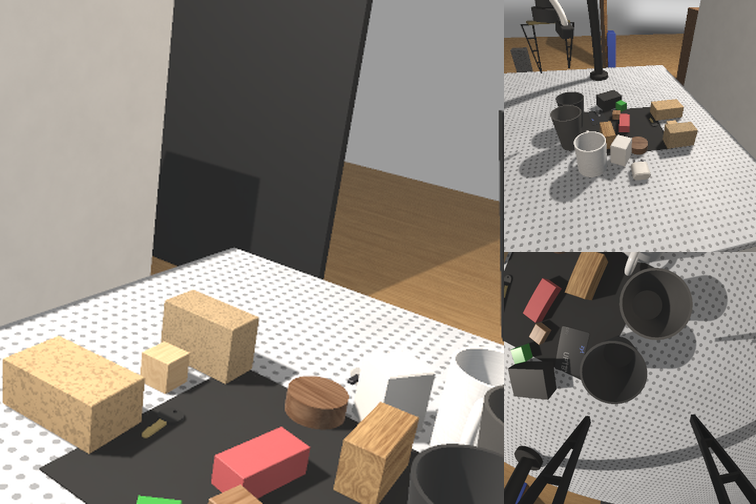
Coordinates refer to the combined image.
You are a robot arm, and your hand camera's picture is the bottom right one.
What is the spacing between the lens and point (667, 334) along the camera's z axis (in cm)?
19.1

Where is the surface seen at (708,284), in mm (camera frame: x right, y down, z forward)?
(141, -167, 260)

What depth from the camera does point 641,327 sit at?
219 mm

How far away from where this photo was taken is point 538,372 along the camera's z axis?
277 mm

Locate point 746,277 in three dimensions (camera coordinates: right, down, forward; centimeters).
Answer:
(22.7, -19.6, 24.8)

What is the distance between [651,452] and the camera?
0.411m

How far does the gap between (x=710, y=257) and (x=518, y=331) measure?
0.393 meters

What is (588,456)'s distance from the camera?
420 millimetres

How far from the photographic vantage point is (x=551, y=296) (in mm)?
250

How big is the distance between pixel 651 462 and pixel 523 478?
35.0cm

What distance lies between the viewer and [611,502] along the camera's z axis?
1.716 feet

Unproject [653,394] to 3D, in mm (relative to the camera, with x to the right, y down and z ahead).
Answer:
(47, 34, 346)

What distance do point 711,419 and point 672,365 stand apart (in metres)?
0.174

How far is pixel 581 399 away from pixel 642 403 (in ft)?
0.412

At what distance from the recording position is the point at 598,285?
26.3 centimetres

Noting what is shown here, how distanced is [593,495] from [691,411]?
44.8 centimetres

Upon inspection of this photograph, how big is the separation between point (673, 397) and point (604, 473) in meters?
0.301

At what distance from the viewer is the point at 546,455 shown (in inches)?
16.75
